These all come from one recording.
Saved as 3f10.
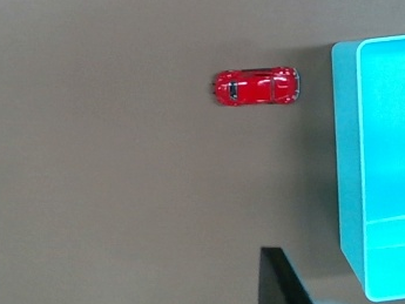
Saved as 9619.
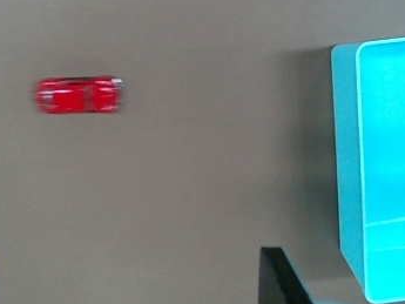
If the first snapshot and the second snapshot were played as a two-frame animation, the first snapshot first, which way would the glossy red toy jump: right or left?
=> left
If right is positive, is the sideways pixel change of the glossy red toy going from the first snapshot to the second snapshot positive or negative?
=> negative
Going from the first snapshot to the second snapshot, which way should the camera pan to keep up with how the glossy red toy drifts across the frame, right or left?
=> left
